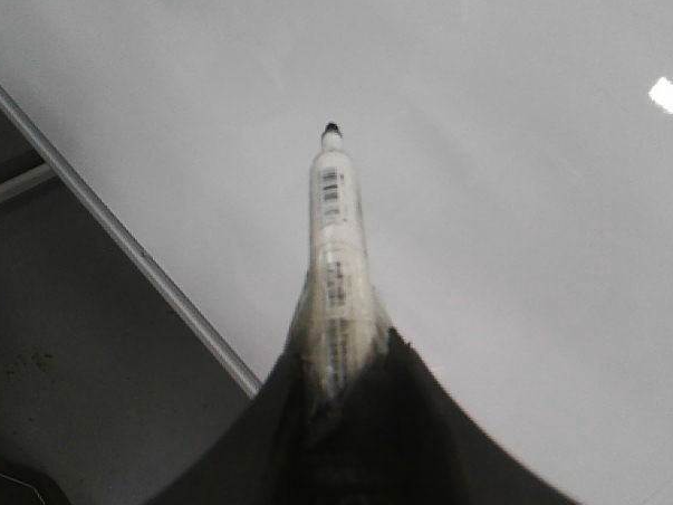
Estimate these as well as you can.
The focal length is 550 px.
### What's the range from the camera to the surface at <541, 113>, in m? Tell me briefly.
The range from the camera to the surface at <541, 113> is 0.290 meters.

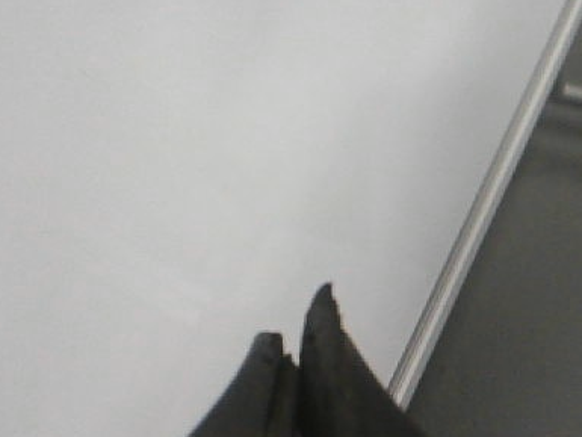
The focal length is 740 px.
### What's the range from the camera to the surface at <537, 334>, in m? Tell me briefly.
The range from the camera to the surface at <537, 334> is 1.118 meters.

